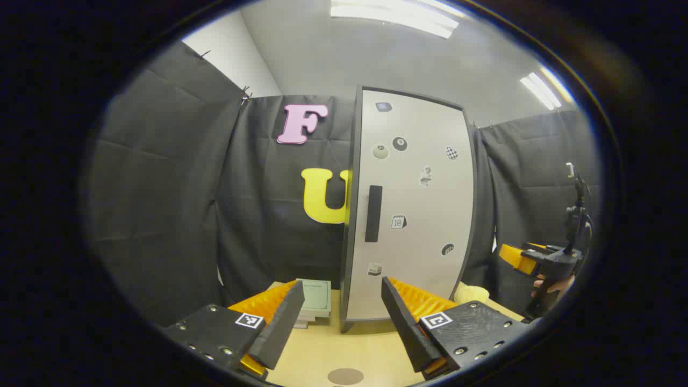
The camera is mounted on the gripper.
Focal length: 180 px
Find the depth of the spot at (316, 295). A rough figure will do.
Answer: Approx. 65 cm
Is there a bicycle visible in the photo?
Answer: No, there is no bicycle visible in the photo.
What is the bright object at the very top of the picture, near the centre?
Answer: A ceiling light
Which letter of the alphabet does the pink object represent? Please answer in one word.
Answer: F
